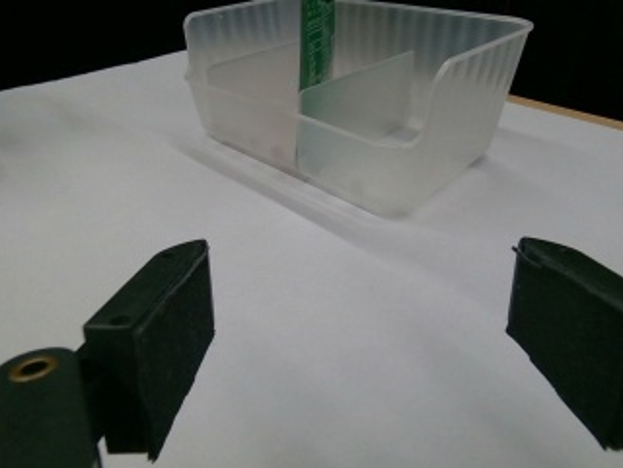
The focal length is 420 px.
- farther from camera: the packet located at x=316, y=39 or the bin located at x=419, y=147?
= packet
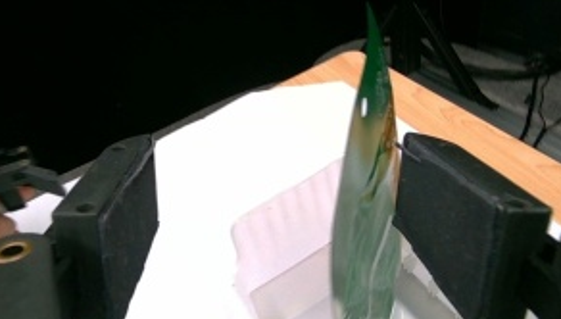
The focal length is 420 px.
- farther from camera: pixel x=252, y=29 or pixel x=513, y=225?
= pixel x=252, y=29
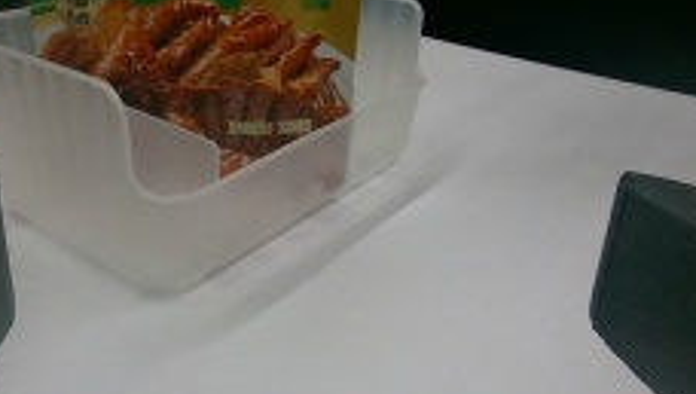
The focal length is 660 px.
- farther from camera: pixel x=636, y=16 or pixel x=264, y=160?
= pixel x=636, y=16
